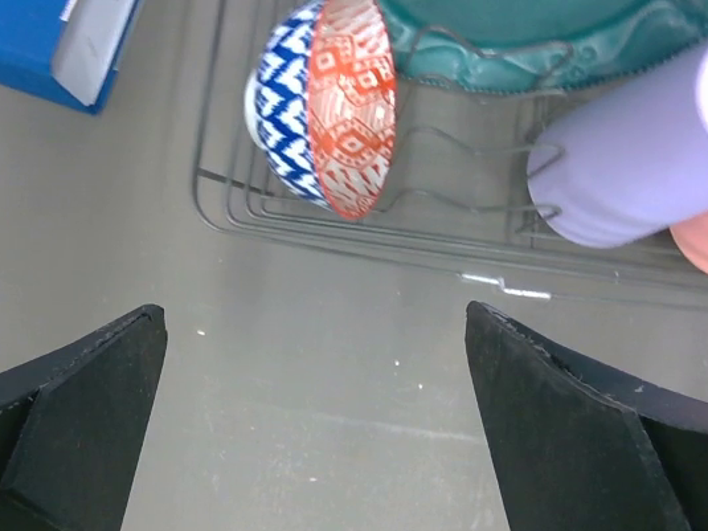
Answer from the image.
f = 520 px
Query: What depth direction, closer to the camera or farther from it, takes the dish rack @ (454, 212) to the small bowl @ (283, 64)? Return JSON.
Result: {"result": "closer"}
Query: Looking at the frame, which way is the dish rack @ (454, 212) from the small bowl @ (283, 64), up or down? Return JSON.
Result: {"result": "down"}
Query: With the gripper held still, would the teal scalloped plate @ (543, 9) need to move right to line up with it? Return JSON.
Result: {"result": false}
